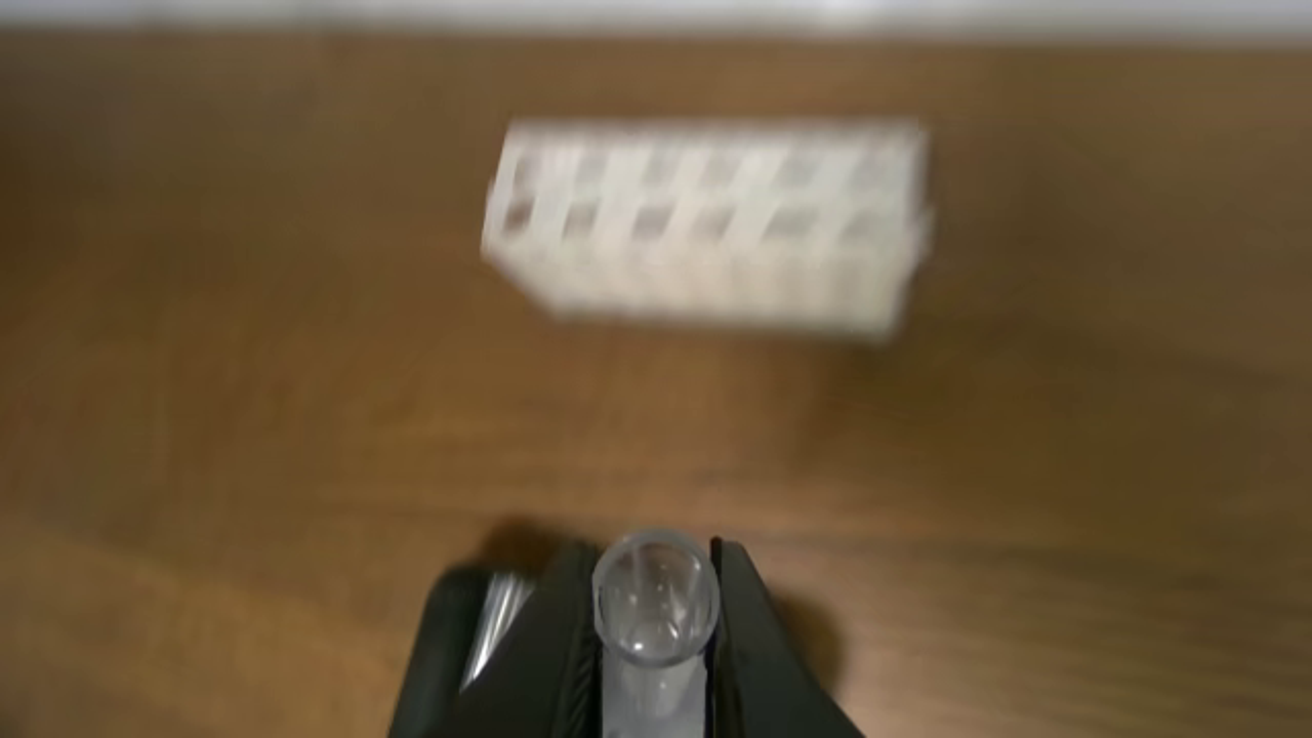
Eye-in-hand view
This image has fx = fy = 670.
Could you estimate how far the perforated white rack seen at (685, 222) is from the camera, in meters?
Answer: 0.268 meters.
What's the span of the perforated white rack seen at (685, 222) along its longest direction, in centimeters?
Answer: 18.1 centimeters.
